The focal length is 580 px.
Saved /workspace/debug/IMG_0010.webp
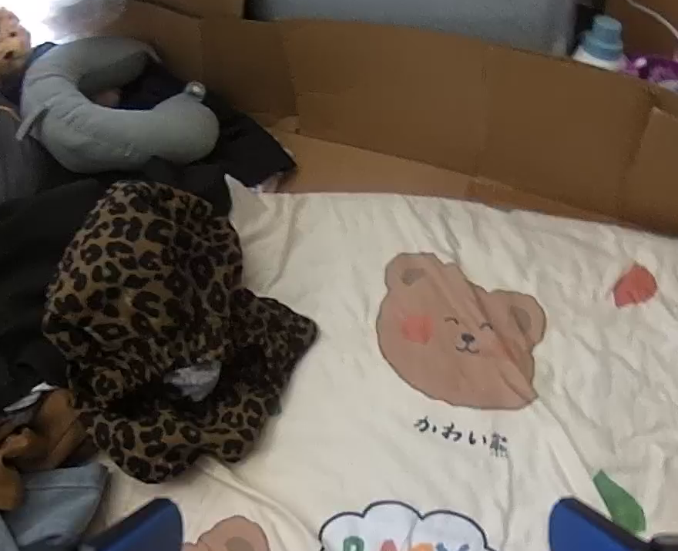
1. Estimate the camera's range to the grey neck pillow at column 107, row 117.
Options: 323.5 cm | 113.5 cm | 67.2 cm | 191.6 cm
67.2 cm
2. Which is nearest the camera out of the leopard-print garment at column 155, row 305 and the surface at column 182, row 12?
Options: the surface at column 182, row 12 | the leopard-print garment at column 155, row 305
the leopard-print garment at column 155, row 305
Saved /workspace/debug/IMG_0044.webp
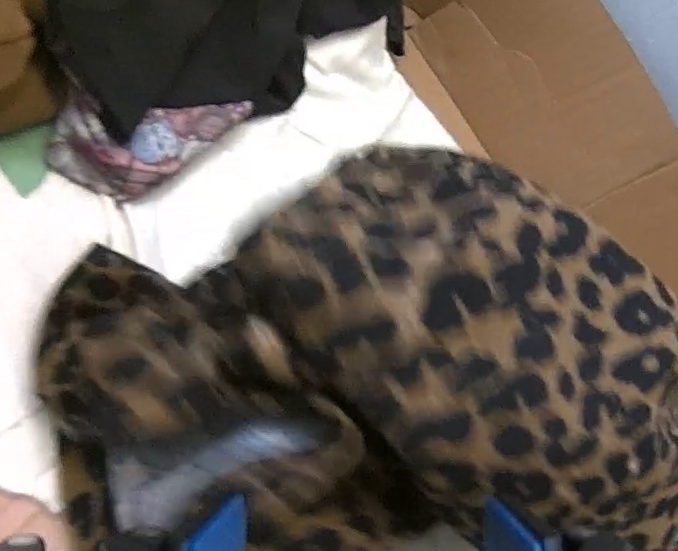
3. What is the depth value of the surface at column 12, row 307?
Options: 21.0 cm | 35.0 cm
21.0 cm
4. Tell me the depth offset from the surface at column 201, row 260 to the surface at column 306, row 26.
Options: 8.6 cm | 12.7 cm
8.6 cm
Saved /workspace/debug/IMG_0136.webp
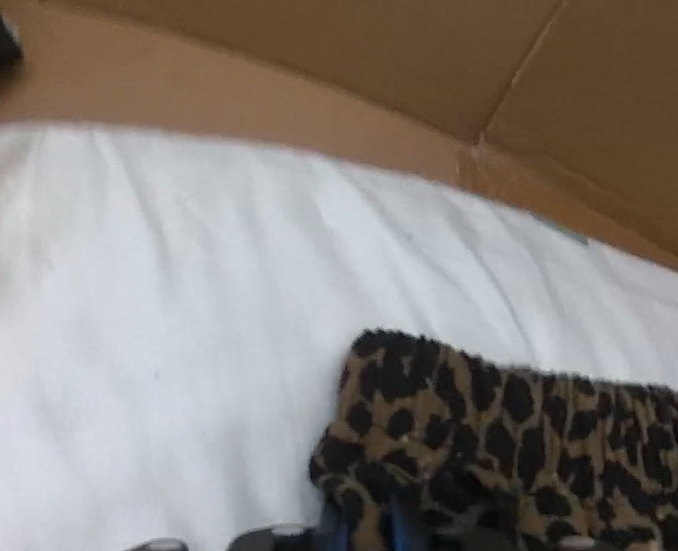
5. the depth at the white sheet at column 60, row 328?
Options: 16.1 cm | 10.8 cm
16.1 cm
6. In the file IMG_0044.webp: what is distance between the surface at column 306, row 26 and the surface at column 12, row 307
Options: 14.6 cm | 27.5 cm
27.5 cm
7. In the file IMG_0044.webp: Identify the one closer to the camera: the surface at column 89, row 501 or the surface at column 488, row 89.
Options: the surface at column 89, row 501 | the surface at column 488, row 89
the surface at column 89, row 501
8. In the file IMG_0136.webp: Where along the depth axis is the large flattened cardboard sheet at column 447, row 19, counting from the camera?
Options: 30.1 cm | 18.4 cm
30.1 cm
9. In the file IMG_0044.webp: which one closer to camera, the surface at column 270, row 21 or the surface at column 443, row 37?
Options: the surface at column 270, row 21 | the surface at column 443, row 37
the surface at column 270, row 21
